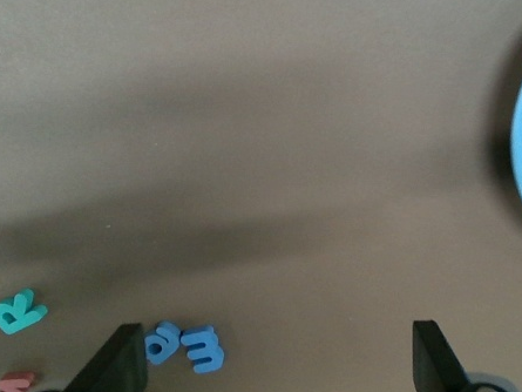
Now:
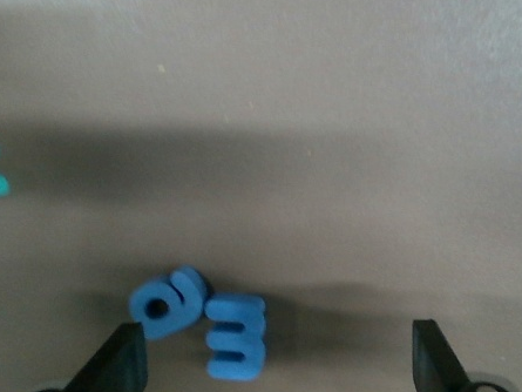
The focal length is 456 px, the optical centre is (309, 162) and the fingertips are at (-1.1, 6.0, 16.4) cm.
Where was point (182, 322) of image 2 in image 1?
[170, 351]
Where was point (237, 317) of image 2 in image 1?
[199, 339]
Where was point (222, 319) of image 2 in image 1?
[192, 343]
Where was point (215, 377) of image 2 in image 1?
[200, 373]
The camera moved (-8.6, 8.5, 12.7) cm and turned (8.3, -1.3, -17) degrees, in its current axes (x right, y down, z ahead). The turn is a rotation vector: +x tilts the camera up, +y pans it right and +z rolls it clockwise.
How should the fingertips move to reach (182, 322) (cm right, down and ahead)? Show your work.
Same point in image 1: (170, 351)
Lens distortion: small
Corrected for the turn = (170, 351) rotated by (-8.3, 1.3, 17) degrees = (110, 379)
Disparity in x = 110 - 182 = -72 px
Pixels from centre = 110 - 309 = -199 px
Depth = (focal length × move right - pixels from centre × move ahead) / disparity = (456 × (-8.6) - (-199) × 12.7) / (-72) = (-3921.6 - (-2527.3)) / (-72) = -1394.3 / (-72) = 19.4 cm
Right of the camera = (x - centre x) × depth / focal length = (182 - 309) × 19.4 / 456 = -5.4 cm
Down from the camera = (y - centre y) × depth / focal length = (322 - 162) × 19.4 / 456 = 6.8 cm
From the fingertips = (right, down, depth) - fingertips = (-5.4, 6.8, 19.4) - (-1.1, 6.0, 16.4) = (-4.3, 0.8, 3.0) cm
If I closed now, would that point be between the fingertips? no
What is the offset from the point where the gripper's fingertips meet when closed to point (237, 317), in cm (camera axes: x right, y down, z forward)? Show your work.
Same point in image 1: (199, 339)
Lens distortion: small
Corrected for the turn = (199, 339) rotated by (-8.3, 1.3, 17) degrees = (143, 375)
Disparity in x = 143 - 237 = -94 px
Pixels from centre = 143 - 309 = -166 px
Depth = (focal length × move right - pixels from centre × move ahead) / disparity = (456 × (-8.6) - (-166) × 12.7) / (-94) = (-3921.6 - (-2108.2)) / (-94) = -1813.4 / (-94) = 19.3 cm
Right of the camera = (x - centre x) × depth / focal length = (237 - 309) × 19.3 / 456 = -3.0 cm
Down from the camera = (y - centre y) × depth / focal length = (317 - 162) × 19.3 / 456 = 6.6 cm
From the fingertips = (right, down, depth) - fingertips = (-3.0, 6.6, 19.3) - (-1.1, 6.0, 16.4) = (-1.9, 0.6, 2.9) cm
If I closed now, would that point be between the fingertips? no
